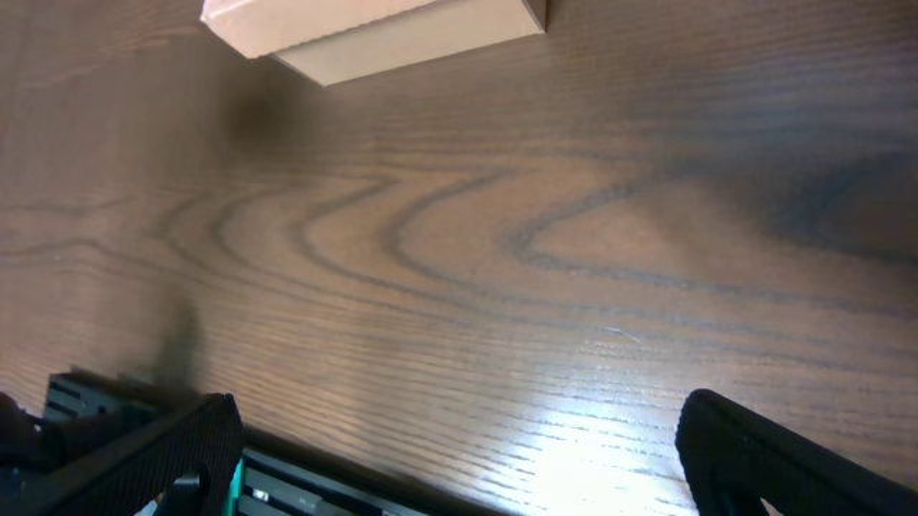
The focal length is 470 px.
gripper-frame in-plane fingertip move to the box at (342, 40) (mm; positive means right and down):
[-76, -74]
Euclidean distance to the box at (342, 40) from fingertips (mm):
286
